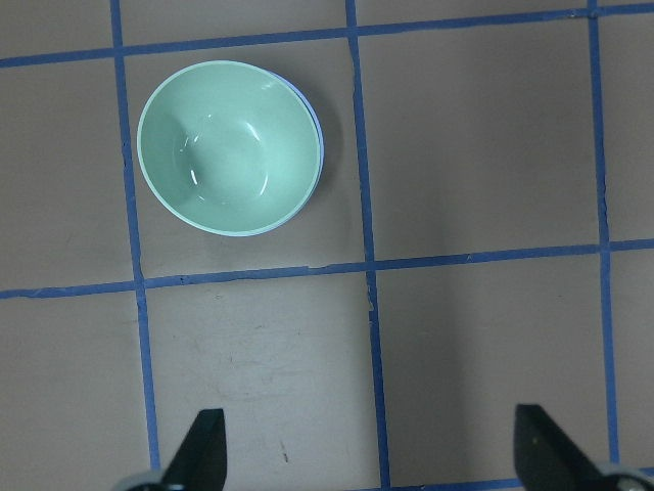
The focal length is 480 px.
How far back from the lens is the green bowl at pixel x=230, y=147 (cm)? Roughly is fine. 48 centimetres
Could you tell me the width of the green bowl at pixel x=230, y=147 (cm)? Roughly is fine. 16 centimetres
